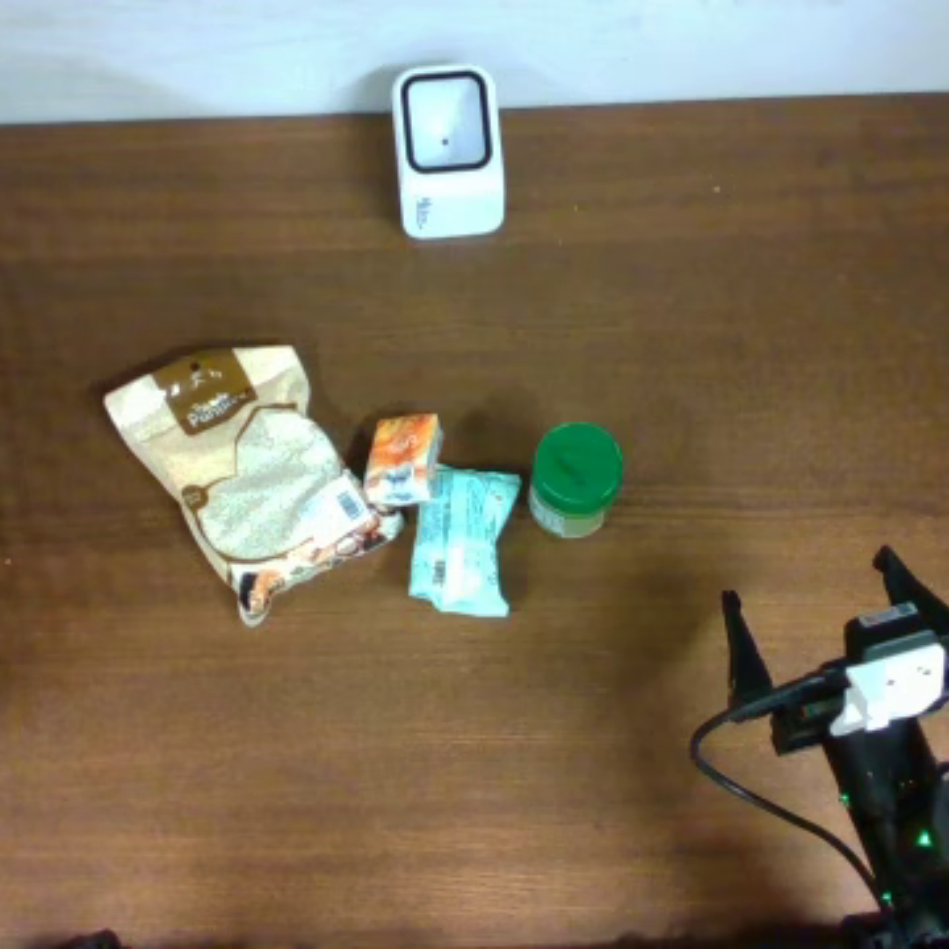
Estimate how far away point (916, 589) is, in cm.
73.0
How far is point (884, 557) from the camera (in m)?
0.753
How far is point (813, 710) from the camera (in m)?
0.695
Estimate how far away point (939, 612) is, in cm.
71.4
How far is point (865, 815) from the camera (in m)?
0.693
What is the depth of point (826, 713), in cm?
69.5
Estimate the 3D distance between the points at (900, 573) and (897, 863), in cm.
17.5
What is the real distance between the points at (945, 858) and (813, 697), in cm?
12.2
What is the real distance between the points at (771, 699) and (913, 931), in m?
0.142
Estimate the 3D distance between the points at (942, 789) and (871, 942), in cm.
12.0
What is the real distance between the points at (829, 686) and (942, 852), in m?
0.123
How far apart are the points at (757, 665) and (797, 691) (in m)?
0.027
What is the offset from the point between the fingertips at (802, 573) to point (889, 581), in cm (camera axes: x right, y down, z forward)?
5.4, 0.5, -0.5
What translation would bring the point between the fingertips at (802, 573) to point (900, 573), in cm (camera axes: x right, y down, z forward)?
5.3, -0.2, -2.5
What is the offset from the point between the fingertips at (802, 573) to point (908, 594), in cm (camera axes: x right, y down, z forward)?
5.4, 1.0, -3.5
